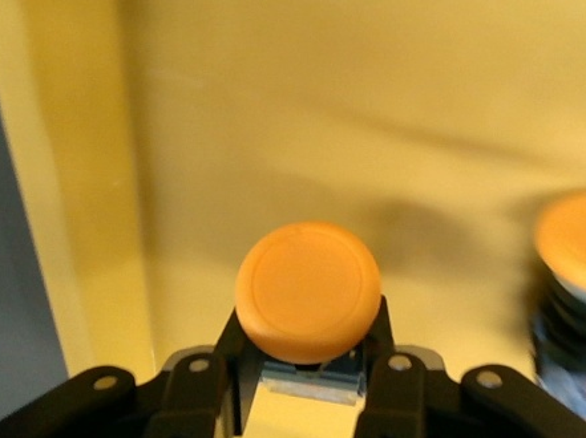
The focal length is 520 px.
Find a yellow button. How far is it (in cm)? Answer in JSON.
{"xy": [308, 280], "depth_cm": 13.2}
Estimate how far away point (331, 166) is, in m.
0.18
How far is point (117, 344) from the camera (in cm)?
23.1
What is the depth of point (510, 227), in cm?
17.9
